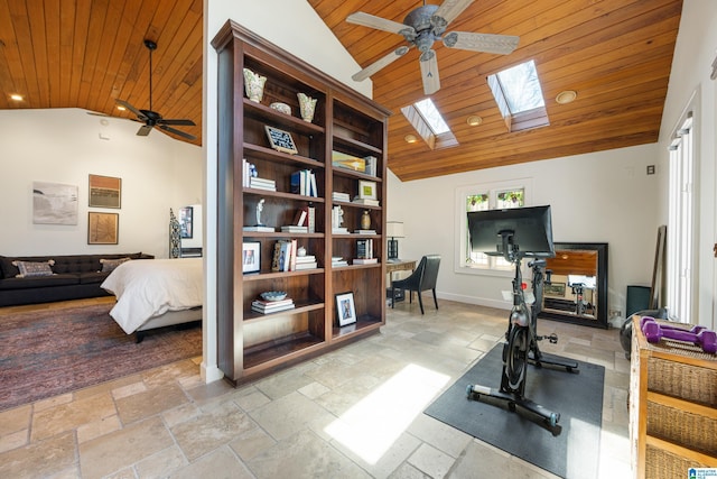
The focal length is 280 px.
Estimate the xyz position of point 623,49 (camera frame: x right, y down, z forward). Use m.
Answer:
(2.44, -1.75, 2.59)

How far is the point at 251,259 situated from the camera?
225 cm

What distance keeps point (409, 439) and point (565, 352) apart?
218 cm

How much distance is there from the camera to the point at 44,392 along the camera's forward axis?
1.98m

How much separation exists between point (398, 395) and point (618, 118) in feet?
12.7

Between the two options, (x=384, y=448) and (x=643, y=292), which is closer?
(x=384, y=448)

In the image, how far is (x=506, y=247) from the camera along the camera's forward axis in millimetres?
2008

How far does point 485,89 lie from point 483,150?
1129 mm

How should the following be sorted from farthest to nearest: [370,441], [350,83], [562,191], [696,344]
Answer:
1. [562,191]
2. [350,83]
3. [370,441]
4. [696,344]

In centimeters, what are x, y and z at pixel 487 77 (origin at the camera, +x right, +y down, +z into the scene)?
(149, -185, 323)

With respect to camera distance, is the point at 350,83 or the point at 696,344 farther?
the point at 350,83

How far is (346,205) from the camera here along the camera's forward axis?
3.02m

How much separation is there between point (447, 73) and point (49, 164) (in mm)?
6921

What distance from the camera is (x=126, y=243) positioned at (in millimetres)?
5883

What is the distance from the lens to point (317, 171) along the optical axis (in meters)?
2.69

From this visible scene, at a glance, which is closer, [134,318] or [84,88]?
[134,318]

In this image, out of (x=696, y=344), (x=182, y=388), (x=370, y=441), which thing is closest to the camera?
(x=696, y=344)

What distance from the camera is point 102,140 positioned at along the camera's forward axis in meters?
5.61

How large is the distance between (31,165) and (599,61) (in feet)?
27.6

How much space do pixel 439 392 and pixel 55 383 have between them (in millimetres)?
2854

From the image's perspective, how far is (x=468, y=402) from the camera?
6.28 ft

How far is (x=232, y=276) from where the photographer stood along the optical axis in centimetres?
203

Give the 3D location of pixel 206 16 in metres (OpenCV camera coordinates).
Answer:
(-1.15, -1.69, 2.14)
